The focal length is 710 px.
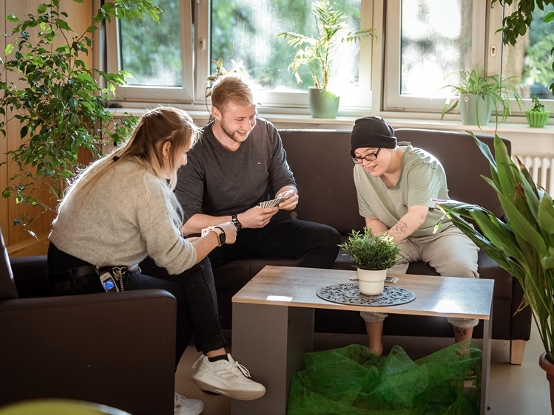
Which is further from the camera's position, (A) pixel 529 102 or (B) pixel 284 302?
(A) pixel 529 102

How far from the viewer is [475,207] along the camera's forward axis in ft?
6.73

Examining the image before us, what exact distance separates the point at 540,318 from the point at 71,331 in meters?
1.32

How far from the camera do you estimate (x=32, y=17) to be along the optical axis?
10.6 feet

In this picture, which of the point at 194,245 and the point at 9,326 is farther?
the point at 194,245

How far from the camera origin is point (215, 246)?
8.24ft

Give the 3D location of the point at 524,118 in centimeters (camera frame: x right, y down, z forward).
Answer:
(156, -56, 449)

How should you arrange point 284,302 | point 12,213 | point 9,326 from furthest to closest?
point 12,213 > point 284,302 > point 9,326

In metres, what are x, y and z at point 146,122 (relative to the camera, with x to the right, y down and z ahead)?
(-0.43, -0.28, 2.32)

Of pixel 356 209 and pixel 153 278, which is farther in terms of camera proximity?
pixel 356 209

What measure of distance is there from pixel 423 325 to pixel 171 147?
4.42 feet

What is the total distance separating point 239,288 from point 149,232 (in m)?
0.94

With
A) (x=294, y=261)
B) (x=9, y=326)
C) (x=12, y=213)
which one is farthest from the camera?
(x=12, y=213)

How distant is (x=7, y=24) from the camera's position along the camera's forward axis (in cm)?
368

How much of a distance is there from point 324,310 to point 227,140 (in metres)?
0.88

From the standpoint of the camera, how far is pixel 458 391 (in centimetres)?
234

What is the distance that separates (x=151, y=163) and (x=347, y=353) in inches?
39.3

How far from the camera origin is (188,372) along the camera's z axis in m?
2.86

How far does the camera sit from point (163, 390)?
198cm

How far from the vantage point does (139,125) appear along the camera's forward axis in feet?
7.68

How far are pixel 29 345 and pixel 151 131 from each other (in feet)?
2.62

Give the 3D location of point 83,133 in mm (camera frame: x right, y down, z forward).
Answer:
(-932, -358, 3401)

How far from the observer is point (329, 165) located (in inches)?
138
